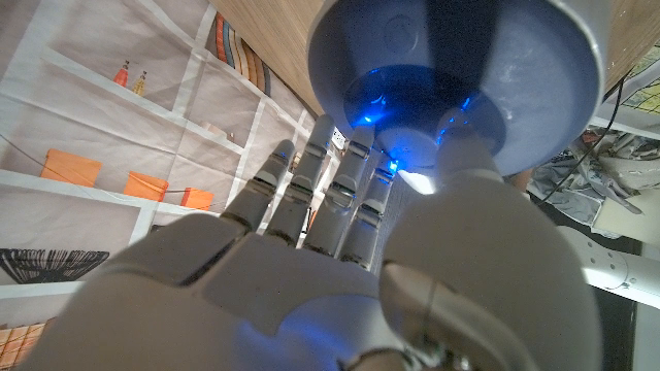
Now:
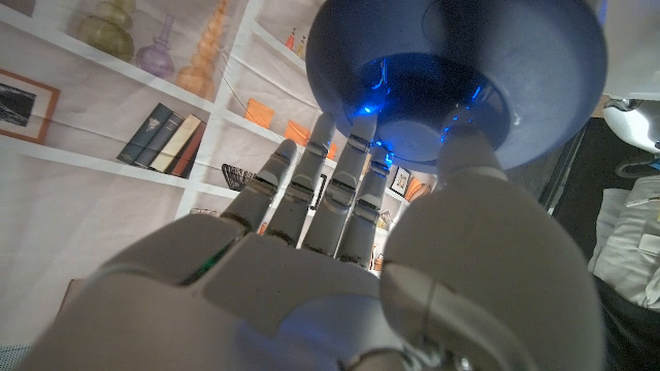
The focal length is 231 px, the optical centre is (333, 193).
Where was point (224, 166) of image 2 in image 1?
[2, 252]
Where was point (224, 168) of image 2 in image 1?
[2, 255]
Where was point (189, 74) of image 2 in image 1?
out of view
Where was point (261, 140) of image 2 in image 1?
[80, 204]
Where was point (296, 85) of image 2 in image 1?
[138, 128]
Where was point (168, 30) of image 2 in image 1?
out of view
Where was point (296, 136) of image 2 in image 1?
[145, 190]
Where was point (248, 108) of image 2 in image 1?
[47, 163]
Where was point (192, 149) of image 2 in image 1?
out of view
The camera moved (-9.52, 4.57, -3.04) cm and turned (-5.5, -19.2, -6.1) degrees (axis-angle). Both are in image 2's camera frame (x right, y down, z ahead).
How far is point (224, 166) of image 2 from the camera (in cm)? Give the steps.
Same point in image 1: (2, 252)
Lens distortion: small
Without the rotation = (2, 252) rotated by (5.5, 19.2, 6.1) degrees = (166, 194)
Shift in x = 166 - 224 = -58 px
Pixels from centre = 166 - 333 = -167 px
Depth = (focal length * move right - pixels from centre * move ahead) / shift = (231 * (-9.52) - (-167) * (-3.04)) / (-58) = (-2199.12 - 507.68) / (-58) = -2706.8 / (-58) = 46.7 cm
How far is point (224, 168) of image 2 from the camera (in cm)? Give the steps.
Same point in image 1: (2, 255)
Lens distortion: small
Without the rotation = (2, 255) rotated by (5.5, 19.2, 6.1) degrees = (166, 196)
Shift in x = 166 - 224 = -58 px
Pixels from centre = 166 - 333 = -167 px
Depth = (focal length * move right - pixels from centre * move ahead) / shift = (231 * (-9.52) - (-167) * (-3.04)) / (-58) = (-2199.12 - 507.68) / (-58) = -2706.8 / (-58) = 46.7 cm
